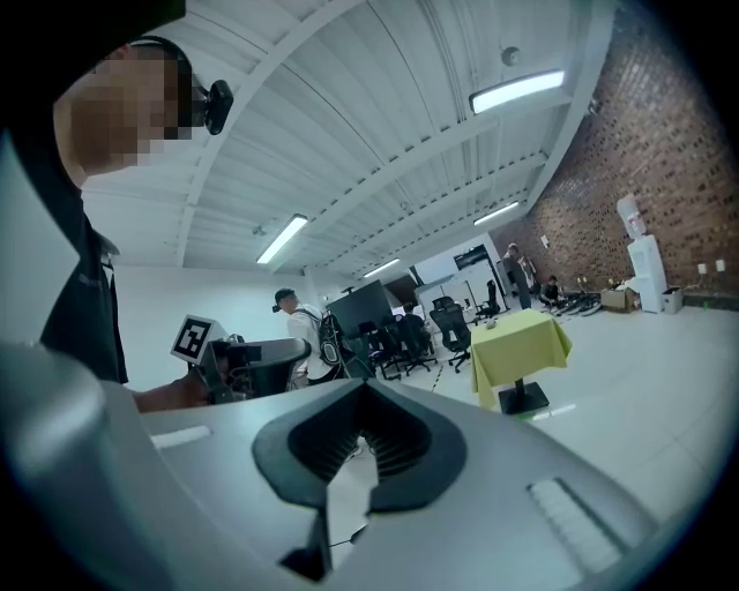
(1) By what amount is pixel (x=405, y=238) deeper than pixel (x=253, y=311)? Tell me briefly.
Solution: Relative to pixel (x=253, y=311), pixel (x=405, y=238) is further back by 1.65 m.
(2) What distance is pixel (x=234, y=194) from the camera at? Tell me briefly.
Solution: From where the picture was taken, pixel (x=234, y=194) is about 1.54 m away.
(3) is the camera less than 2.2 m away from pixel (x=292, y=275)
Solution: No
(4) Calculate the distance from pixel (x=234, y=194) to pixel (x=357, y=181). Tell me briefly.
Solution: Going straight from pixel (x=234, y=194) to pixel (x=357, y=181) covers 1.53 m.
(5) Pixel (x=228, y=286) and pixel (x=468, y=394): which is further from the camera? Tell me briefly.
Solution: As for pixel (x=228, y=286) and pixel (x=468, y=394), the farther away is pixel (x=228, y=286).
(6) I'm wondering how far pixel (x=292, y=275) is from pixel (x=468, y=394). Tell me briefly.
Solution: Measured in 3D, the distance from pixel (x=468, y=394) to pixel (x=292, y=275) is 3.93 m.
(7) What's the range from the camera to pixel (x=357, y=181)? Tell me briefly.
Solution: Seen from the camera, pixel (x=357, y=181) lies at a depth of 2.09 m.
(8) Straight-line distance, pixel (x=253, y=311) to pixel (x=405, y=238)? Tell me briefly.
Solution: Pixel (x=253, y=311) and pixel (x=405, y=238) sit about 3.93 m from each other.
